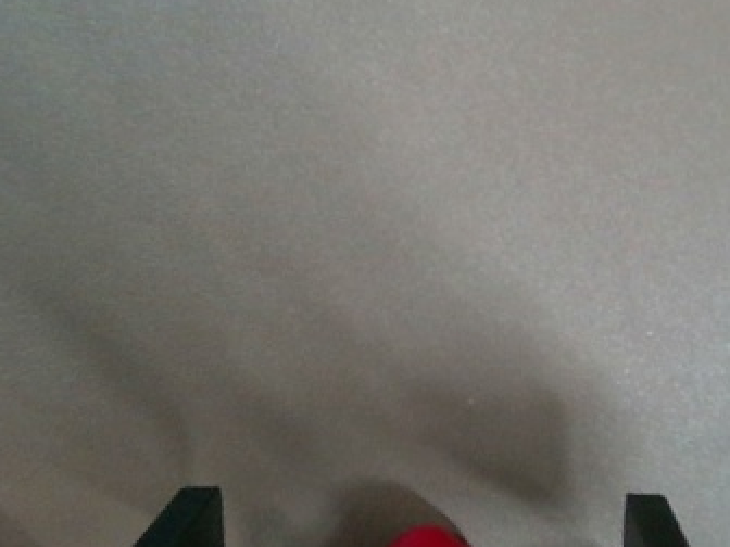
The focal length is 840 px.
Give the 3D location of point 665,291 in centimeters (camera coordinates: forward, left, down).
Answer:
(16.0, -5.9, 0.4)

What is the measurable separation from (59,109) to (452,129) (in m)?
0.07

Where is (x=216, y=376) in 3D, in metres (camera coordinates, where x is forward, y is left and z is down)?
(0.167, 0.028, 0.020)

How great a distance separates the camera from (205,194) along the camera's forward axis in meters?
0.16

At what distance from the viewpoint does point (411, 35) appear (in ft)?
0.52

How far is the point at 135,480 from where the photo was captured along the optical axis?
170 millimetres

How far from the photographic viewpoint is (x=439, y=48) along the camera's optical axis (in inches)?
6.19

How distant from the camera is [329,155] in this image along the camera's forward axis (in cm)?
16.1

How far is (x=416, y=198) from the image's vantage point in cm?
16.1

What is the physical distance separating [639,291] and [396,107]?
0.06 metres

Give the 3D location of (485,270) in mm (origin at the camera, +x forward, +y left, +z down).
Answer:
(161, -23, -1)

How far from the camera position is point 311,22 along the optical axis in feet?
0.52

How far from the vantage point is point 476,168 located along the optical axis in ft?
0.52

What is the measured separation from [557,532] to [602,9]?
4.07 inches

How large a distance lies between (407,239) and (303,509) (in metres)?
0.06

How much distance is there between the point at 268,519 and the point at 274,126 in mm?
76

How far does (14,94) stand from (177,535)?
0.279 ft

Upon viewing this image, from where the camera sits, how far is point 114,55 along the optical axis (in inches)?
6.33
